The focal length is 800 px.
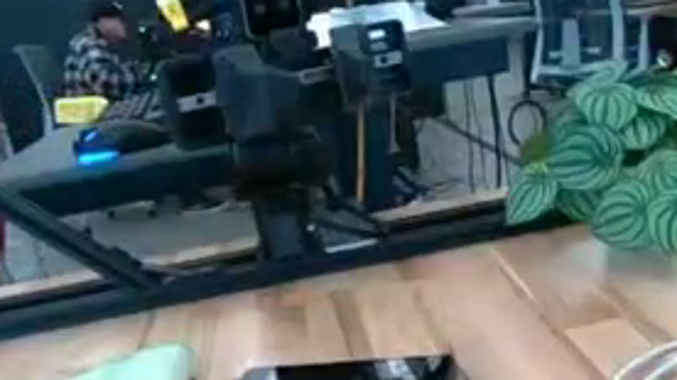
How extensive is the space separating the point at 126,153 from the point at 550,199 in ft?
2.08

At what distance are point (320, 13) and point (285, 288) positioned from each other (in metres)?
0.26

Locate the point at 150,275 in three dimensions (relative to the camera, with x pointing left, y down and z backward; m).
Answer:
(0.181, 0.086, -0.776)

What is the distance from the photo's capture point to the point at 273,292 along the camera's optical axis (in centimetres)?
75.0

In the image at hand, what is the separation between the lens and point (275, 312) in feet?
2.29

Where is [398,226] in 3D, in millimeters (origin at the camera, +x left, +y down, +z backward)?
(-64, 40, -823)

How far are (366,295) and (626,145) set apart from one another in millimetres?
258

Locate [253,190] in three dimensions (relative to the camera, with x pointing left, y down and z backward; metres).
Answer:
(0.077, 0.002, -0.749)

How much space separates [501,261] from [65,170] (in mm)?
606

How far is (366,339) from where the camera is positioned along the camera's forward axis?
1.972 feet

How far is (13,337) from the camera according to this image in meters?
0.77

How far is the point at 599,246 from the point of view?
27.54 inches

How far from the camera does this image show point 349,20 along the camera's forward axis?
62.5 cm

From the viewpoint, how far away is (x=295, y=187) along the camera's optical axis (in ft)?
2.46

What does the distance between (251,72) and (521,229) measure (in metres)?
0.34

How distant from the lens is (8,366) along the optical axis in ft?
2.27

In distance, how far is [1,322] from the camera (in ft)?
2.54

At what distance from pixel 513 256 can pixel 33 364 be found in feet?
1.44
